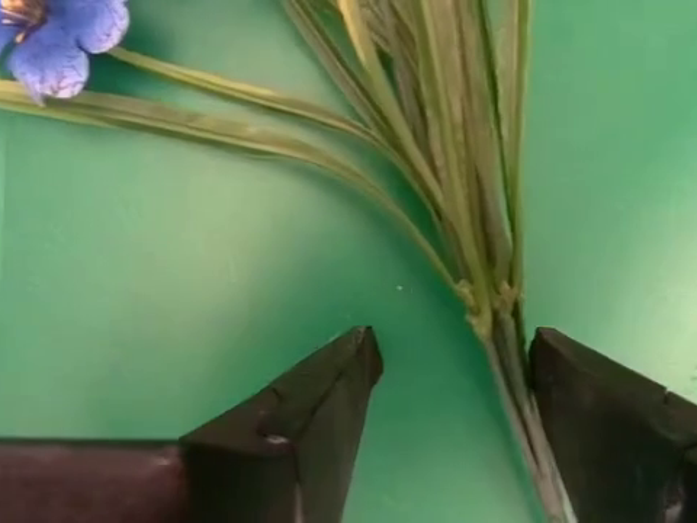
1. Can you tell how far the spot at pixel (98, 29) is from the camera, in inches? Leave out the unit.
3.7
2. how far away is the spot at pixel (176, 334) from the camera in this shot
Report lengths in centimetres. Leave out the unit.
9.7
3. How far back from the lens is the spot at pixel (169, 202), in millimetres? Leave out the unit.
97
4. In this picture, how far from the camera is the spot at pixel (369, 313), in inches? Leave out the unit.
3.9
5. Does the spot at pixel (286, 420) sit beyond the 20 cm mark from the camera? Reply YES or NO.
NO
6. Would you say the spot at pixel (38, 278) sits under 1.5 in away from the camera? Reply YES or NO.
NO
